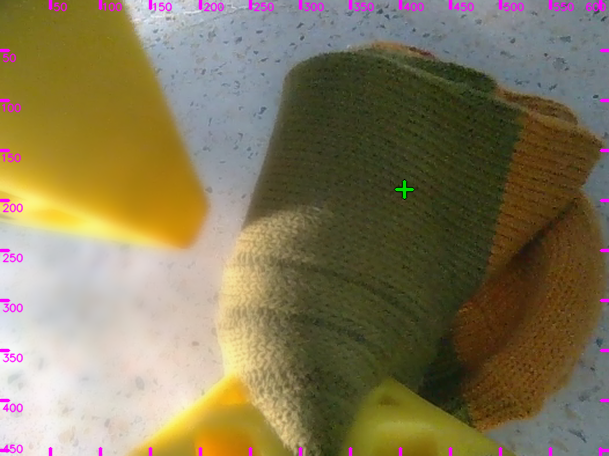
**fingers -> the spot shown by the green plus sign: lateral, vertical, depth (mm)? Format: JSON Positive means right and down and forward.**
{"right_mm": 16, "down_mm": -43, "forward_mm": 12}

